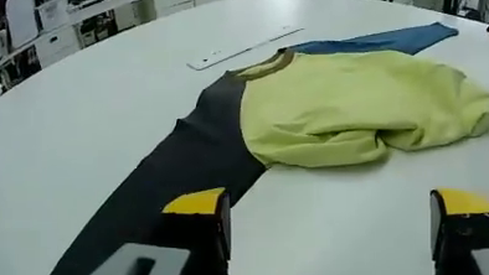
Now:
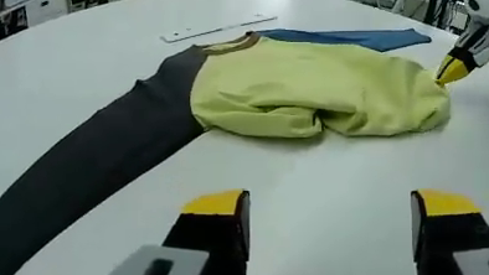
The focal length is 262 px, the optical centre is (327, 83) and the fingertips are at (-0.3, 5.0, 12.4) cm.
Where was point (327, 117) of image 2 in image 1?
[387, 136]
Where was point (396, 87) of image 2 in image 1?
[446, 93]
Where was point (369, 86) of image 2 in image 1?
[419, 95]
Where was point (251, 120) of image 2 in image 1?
[316, 152]
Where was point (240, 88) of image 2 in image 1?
[292, 116]
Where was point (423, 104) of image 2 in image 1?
[473, 107]
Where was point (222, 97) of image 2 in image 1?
[278, 129]
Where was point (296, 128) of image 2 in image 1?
[362, 153]
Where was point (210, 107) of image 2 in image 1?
[268, 142]
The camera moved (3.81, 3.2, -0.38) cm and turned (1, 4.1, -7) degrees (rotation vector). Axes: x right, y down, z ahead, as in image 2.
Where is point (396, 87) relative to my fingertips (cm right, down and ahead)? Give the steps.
In image 1: (446, 93)
Lens distortion: too large to triangulate
Estimated depth ~ 33.8 cm
Right of the camera ~ 9.2 cm
Down from the camera ~ 0.6 cm
From the fingertips = (right, down, depth) - fingertips = (9.2, 0.6, 33.8) - (-0.3, 5.0, 12.4) = (9.5, -4.4, 21.4) cm
Between the fingers? no
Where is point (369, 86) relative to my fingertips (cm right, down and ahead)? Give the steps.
In image 1: (419, 95)
Lens distortion: too large to triangulate
Estimated depth ~ 35.7 cm
Right of the camera = (x - centre x) * depth / focal length = (369 - 327) * 35.7 / 262 = 5.7 cm
Down from the camera = (y - centre y) * depth / focal length = (86 - 83) * 35.7 / 262 = 0.4 cm
From the fingertips = (right, down, depth) - fingertips = (5.7, 0.4, 35.7) - (-0.3, 5.0, 12.4) = (6.0, -4.6, 23.3) cm
Between the fingers? no
